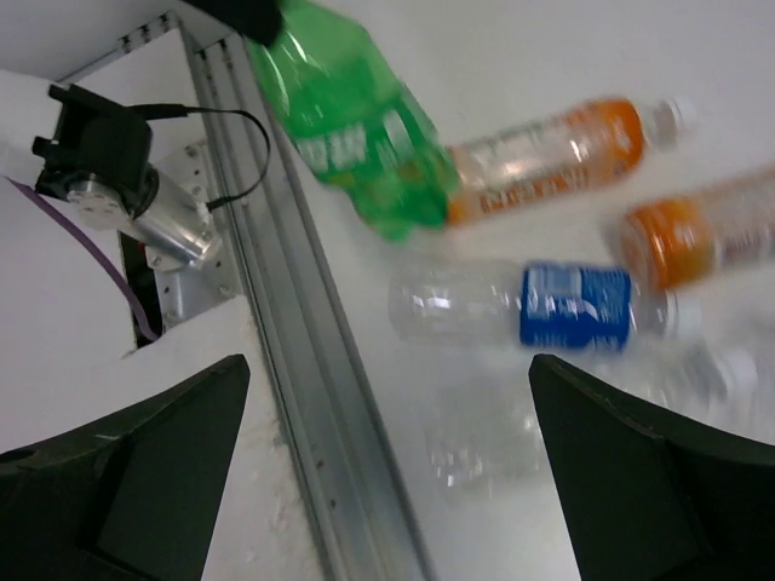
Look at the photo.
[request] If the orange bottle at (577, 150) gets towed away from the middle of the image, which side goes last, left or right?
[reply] Left
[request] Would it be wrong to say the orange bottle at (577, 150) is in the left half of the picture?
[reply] Yes
